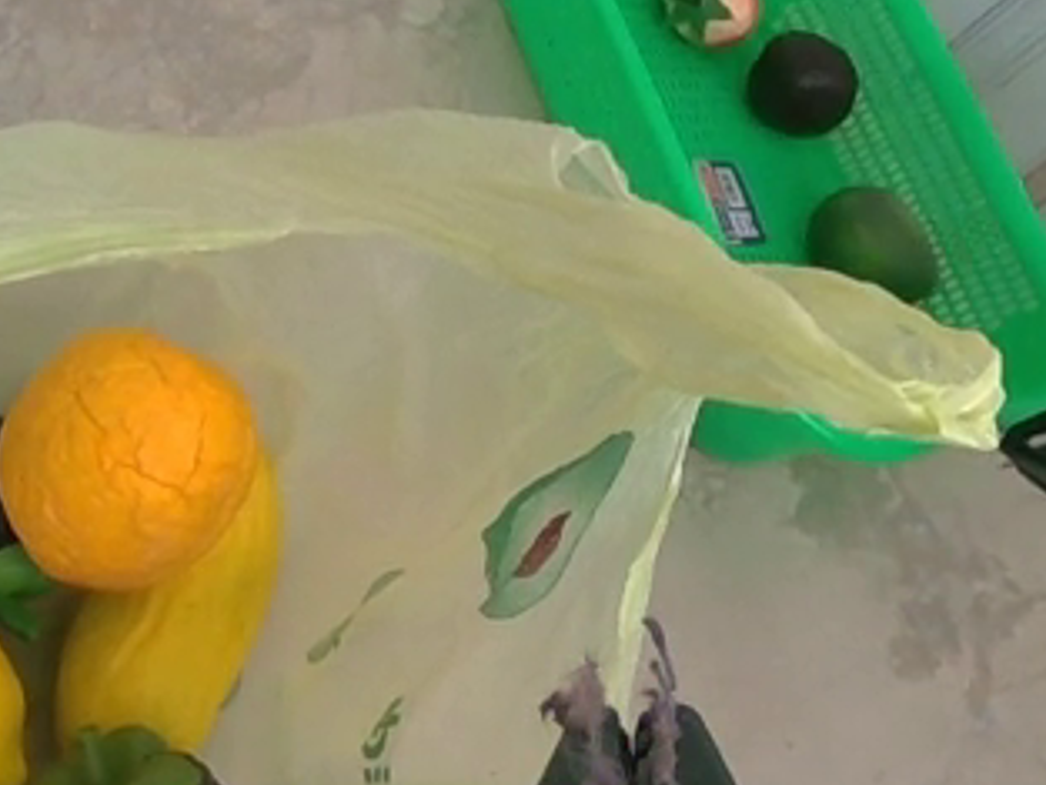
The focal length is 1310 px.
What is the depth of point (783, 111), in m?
0.762
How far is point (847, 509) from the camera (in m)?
0.677
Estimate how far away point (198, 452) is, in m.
0.364
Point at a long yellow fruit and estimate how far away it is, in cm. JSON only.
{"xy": [152, 659], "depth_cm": 38.4}
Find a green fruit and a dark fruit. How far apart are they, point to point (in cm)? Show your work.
Green fruit: at (867, 235), depth ≈ 71.6 cm
Dark fruit: at (800, 91), depth ≈ 75.2 cm
Offset in the image plane ≈ 9.1 cm
Depth offset = 75.2 - 71.6 = 3.6 cm
Straight-line distance = √(offset in the image plane² + depth offset²) = √(9.1² + 3.6²) = 9.8 cm
